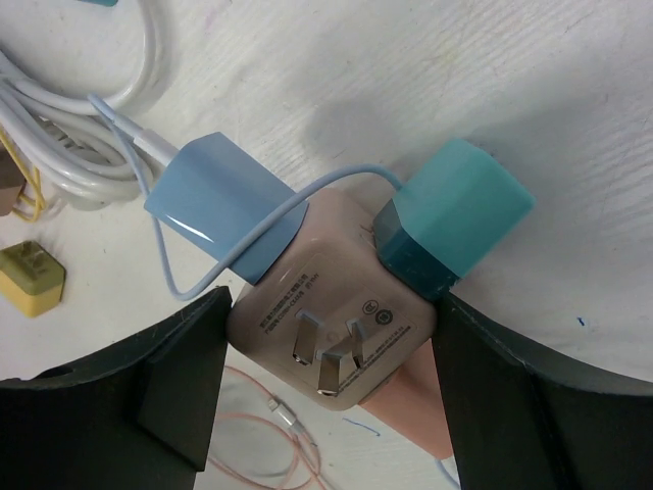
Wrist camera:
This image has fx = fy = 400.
Query: How does the yellow plug @ (33, 278) compare with the teal plug @ (463, 201) in distance from the camera? Answer farther or closer.
Result: farther
Query: Which way across the photo must the teal plug @ (463, 201) be dragged so that it reaches the yellow plug @ (33, 278)? Answer right or left.
Result: left
Query: Is the teal plug @ (463, 201) under 9 cm wide?
Result: Yep.
Query: Toward the yellow plug @ (33, 278) in the image: is the teal plug @ (463, 201) moved up or down?
Result: down
